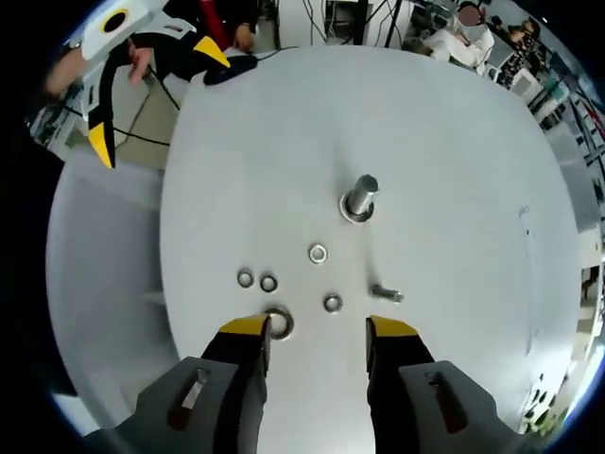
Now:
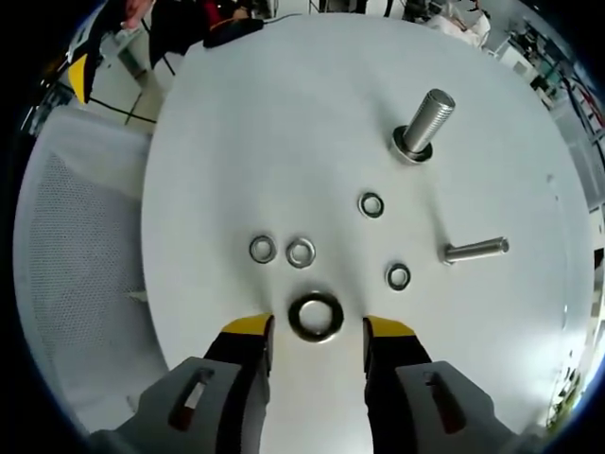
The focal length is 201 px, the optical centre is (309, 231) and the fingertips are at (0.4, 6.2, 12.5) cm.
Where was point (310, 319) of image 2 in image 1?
[273, 325]
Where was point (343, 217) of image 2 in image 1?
[297, 261]
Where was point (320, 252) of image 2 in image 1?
[281, 283]
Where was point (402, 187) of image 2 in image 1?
[344, 240]
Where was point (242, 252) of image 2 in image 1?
[232, 279]
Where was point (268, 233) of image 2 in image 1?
[248, 268]
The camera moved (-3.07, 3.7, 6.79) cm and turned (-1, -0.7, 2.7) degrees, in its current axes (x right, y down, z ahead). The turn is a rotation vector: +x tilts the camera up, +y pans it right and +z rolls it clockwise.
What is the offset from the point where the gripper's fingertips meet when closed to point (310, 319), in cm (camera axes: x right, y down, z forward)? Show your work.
Match in image 1: (273, 325)
Lens distortion: too large to triangulate
Depth: about 12.2 cm
Right of the camera: about 0.1 cm
Down from the camera: about 5.7 cm
From the fingertips = (right, down, depth) - fingertips = (0.1, 5.7, 12.2) - (0.4, 6.2, 12.5) = (-0.3, -0.5, -0.3) cm
Between the fingers? yes
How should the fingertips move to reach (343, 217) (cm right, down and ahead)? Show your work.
Match in image 1: (297, 261)
Lens distortion: small
Corrected for the turn = (297, 261) rotated by (1, 0.7, -2.7) degrees = (301, 258)
Shift in x = 301 - 343 = -42 px
Pixels from centre = 301 - 309 = -8 px
Depth = (focal length * move right - pixels from centre * move ahead) / shift = (201 * (-3.07) - (-8) * 6.79) / (-42) = (-617.07 - (-54.32)) / (-42) = -562.75 / (-42) = 13.4 cm
Right of the camera = (x - centre x) * depth / focal length = (343 - 309) * 13.4 / 201 = 2.3 cm
Down from the camera = (y - centre y) * depth / focal length = (217 - 231) * 13.4 / 201 = -0.9 cm
From the fingertips = (right, down, depth) - fingertips = (2.3, -0.9, 13.4) - (0.4, 6.2, 12.5) = (1.9, -7.1, 0.9) cm
Between the fingers? no
